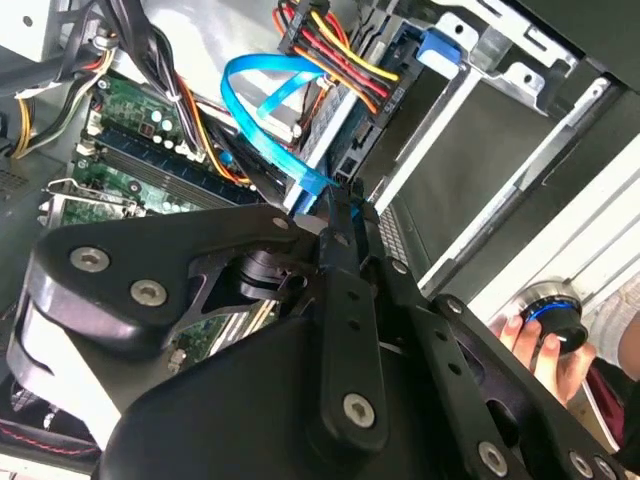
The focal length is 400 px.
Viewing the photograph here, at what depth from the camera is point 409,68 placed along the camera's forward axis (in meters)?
0.163

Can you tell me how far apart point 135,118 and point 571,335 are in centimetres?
45.0

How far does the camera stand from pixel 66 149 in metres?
0.330

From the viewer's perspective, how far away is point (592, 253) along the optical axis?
0.403 metres

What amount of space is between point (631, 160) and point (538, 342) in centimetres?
19.2

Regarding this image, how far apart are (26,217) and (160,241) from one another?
29.2 cm

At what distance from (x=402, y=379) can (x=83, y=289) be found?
63mm

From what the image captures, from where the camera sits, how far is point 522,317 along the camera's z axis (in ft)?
1.380

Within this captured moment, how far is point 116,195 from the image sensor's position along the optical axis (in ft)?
1.106

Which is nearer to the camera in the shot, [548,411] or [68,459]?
[548,411]

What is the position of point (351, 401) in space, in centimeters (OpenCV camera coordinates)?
(0.5, 2.6, 6.4)

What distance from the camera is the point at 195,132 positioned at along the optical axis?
26.5 centimetres

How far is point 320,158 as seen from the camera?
0.621ft

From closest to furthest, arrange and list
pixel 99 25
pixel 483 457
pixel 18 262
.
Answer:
1. pixel 483 457
2. pixel 99 25
3. pixel 18 262

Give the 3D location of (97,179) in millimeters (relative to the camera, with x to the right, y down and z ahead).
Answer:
(-183, -49, 326)

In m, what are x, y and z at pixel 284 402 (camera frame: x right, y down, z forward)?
(-0.006, 0.027, 0.066)

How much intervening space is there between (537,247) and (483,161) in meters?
0.212

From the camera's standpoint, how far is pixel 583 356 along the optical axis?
416mm

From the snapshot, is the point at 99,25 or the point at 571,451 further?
the point at 99,25

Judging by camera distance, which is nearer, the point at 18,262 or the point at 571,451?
the point at 571,451

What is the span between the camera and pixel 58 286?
0.062 metres

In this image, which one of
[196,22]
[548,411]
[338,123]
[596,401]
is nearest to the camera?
[548,411]

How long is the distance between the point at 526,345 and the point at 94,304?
0.437 m
